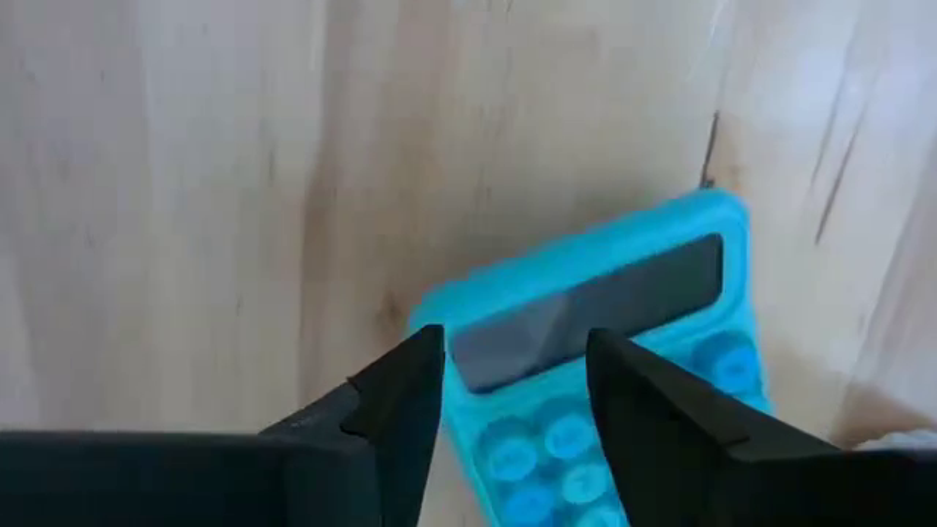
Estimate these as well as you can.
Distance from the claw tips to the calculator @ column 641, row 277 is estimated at 0.053 m.
